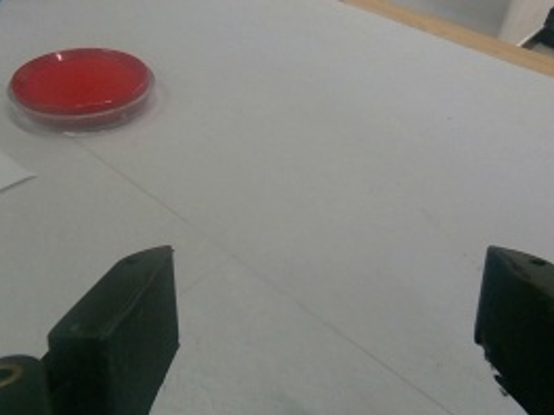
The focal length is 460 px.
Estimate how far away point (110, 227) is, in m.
0.198
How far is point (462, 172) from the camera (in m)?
0.246
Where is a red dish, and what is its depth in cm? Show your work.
Position in the image: (78, 89)
Endpoints: (11, 89), (150, 89)
Apparent span = 150 - 11 = 139 px
Physical span ≈ 7.4 cm
Distance from the camera = focal length * physical span / apparent span = 460 * 7.4 / 139 = 24.5 cm
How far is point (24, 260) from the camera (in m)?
0.181
